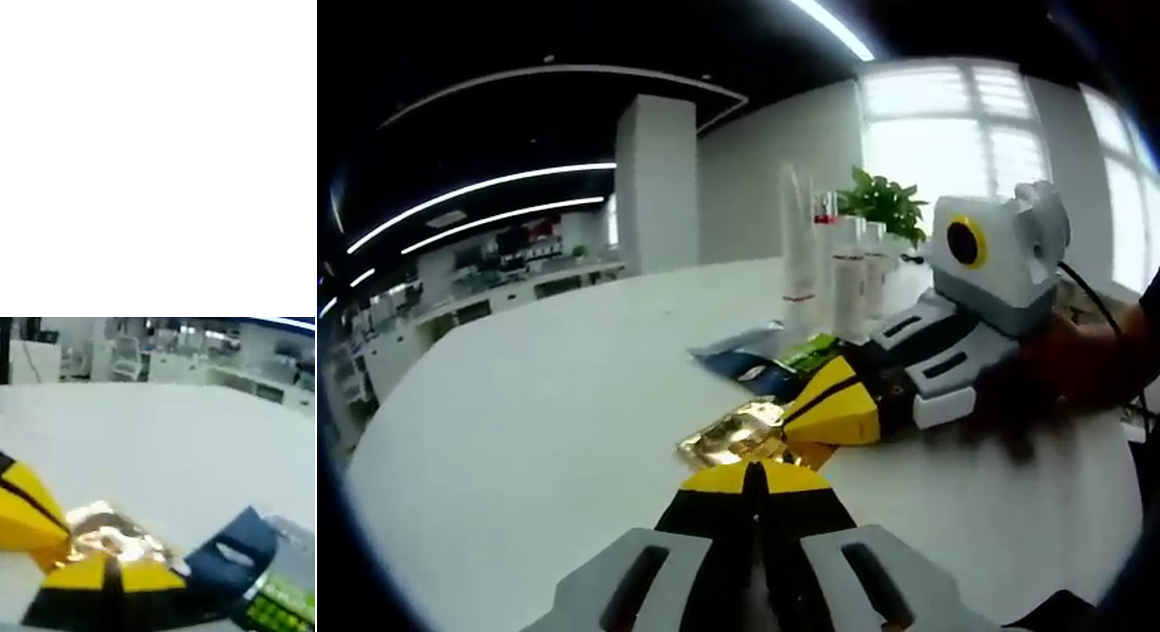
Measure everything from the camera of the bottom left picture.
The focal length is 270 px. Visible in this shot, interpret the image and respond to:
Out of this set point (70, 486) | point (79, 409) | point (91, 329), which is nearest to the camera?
point (70, 486)

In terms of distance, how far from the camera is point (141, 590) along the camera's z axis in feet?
0.304

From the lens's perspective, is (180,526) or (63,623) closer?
(63,623)

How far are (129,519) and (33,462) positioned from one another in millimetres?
101

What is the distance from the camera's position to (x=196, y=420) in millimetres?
434

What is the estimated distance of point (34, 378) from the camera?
1.762 m

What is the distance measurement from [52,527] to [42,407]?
0.915ft

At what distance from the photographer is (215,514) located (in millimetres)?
195

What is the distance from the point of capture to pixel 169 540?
0.525ft

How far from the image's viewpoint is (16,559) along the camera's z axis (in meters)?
0.121

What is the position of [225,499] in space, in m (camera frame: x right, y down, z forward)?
(0.056, 0.021, 0.218)

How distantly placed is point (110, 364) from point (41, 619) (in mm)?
3650

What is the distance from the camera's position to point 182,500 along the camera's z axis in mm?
205

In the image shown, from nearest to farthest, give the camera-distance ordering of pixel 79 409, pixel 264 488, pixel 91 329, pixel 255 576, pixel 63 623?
pixel 63 623 < pixel 255 576 < pixel 264 488 < pixel 79 409 < pixel 91 329

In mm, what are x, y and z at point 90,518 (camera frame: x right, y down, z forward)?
(-40, 27, 159)

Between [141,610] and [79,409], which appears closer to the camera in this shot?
[141,610]

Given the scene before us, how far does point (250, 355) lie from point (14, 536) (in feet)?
17.494

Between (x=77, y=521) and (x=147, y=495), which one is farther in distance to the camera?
(x=147, y=495)

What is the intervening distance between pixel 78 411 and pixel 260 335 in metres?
5.199

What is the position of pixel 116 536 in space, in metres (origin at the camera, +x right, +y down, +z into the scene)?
(-0.023, 0.035, 0.151)

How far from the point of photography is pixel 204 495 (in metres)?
0.218

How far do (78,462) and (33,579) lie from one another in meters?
0.129

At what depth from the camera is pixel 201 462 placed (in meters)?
0.277
